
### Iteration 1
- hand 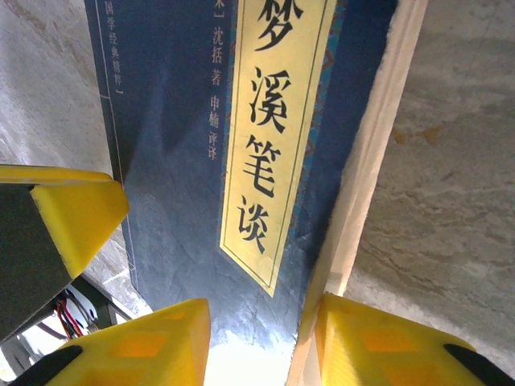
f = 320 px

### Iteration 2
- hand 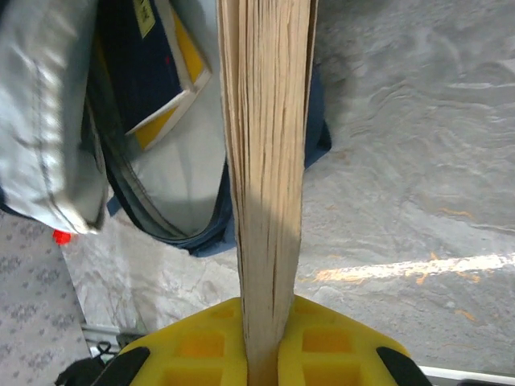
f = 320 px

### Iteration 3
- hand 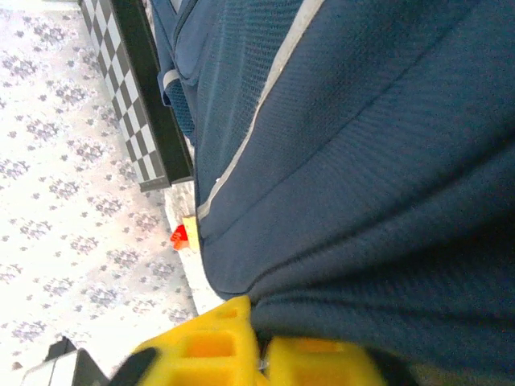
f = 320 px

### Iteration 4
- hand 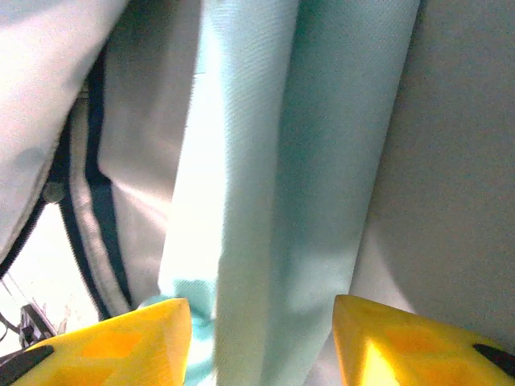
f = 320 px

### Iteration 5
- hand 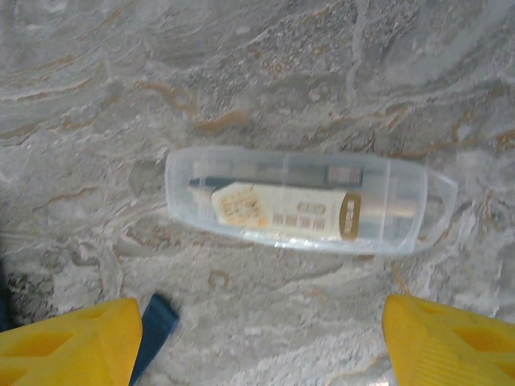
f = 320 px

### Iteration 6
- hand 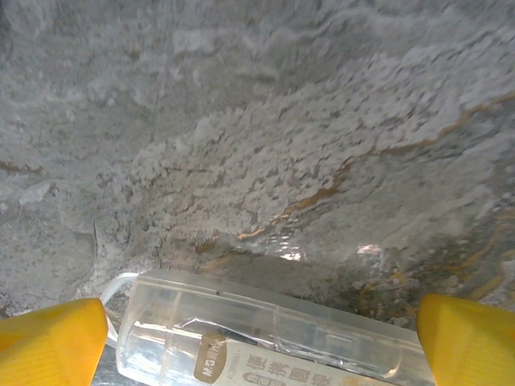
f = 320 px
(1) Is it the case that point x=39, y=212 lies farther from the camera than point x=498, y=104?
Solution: yes
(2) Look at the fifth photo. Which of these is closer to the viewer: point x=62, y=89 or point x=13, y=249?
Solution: point x=62, y=89
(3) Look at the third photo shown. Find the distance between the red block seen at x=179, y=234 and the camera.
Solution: about 57.1 cm
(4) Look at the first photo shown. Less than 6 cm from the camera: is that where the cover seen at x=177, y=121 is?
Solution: no
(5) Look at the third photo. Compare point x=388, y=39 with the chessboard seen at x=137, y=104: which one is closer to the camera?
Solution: point x=388, y=39
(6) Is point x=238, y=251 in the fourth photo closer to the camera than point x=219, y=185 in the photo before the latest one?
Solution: yes
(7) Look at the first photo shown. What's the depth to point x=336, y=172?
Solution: about 7.9 cm
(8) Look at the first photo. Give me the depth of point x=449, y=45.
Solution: about 7.0 cm
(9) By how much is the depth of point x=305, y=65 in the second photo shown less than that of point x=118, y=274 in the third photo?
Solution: 58.7 cm
